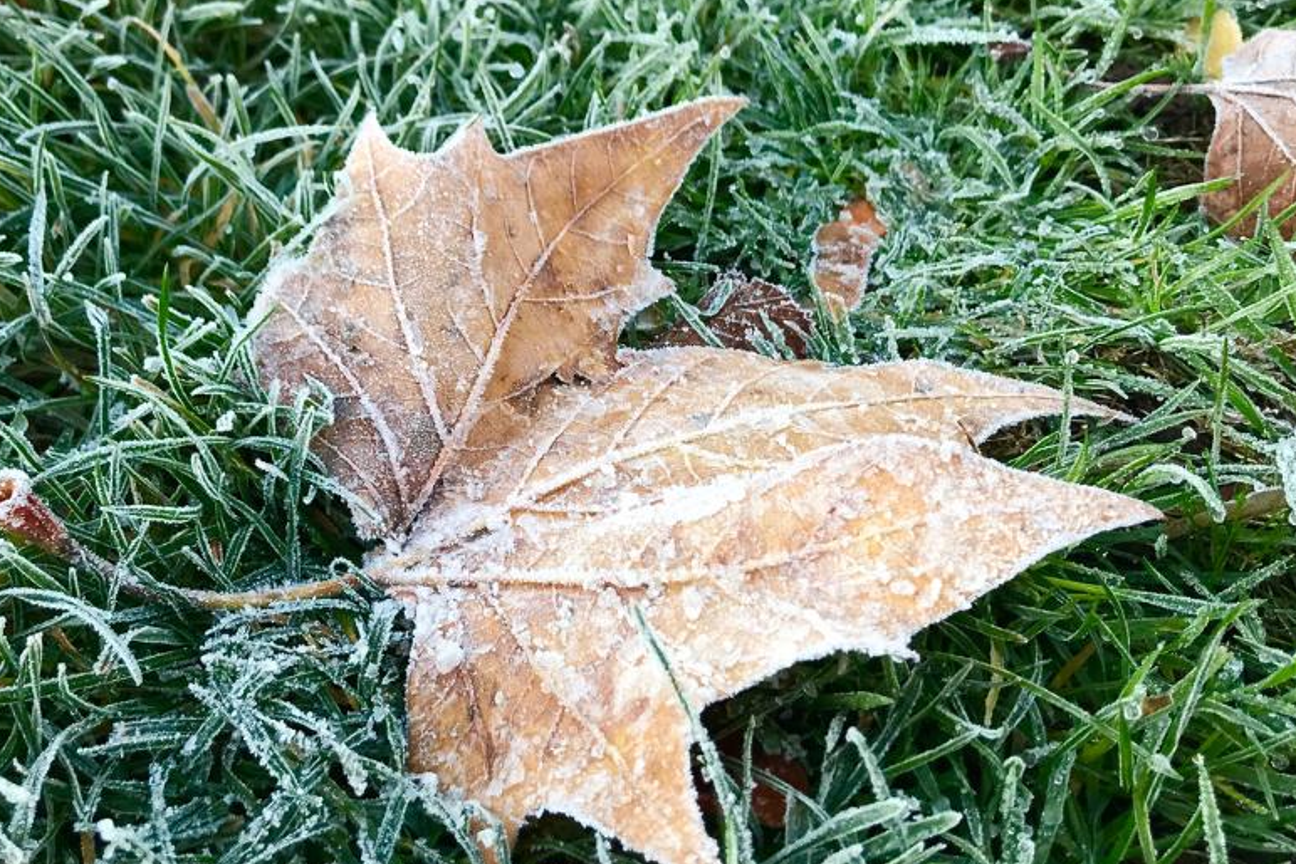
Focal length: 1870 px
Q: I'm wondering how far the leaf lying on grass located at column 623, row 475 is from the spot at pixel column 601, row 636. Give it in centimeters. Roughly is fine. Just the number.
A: 3
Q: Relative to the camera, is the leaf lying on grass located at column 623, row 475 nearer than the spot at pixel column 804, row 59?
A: Yes.
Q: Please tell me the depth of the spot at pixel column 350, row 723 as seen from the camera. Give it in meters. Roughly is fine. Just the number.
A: 0.37
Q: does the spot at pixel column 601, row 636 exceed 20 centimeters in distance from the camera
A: Yes.
